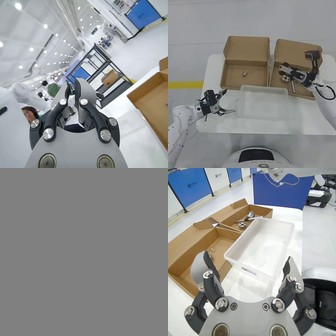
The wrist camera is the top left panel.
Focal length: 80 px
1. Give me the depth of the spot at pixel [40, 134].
7 centimeters.
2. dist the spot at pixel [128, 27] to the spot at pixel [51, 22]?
318 centimeters.
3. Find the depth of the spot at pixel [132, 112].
44 centimeters.
